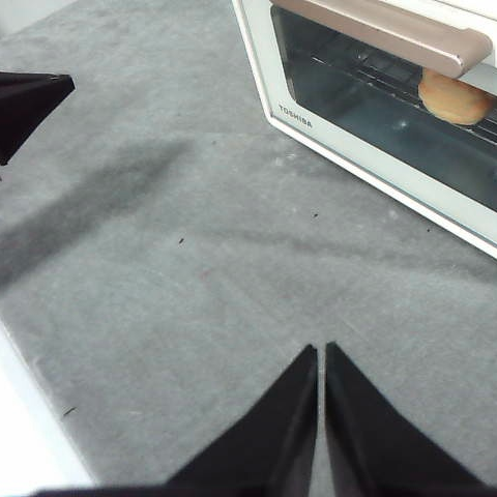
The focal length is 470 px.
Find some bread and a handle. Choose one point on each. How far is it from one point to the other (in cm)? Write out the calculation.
Bread: at (454, 100), depth ≈ 29.8 cm
Handle: at (436, 46), depth ≈ 22.3 cm
Gap in the image plane ≈ 3.0 cm
Depth gap = 29.8 - 22.3 = 7.5 cm
Distance = √(gap in the image plane² + depth gap²) = √(3.0² + 7.5²) = 8.1 cm
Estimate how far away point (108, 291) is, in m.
0.399
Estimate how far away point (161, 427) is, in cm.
33.0
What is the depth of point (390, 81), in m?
0.451
